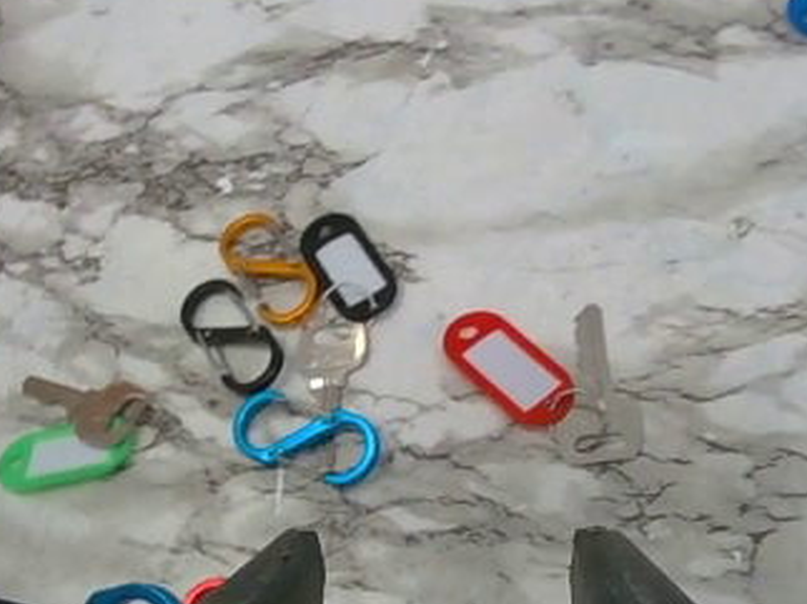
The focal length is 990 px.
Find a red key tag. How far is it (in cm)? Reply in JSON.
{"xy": [527, 384], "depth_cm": 29.2}
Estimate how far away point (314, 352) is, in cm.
31.8
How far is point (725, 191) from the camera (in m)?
0.310
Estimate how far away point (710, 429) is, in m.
0.277
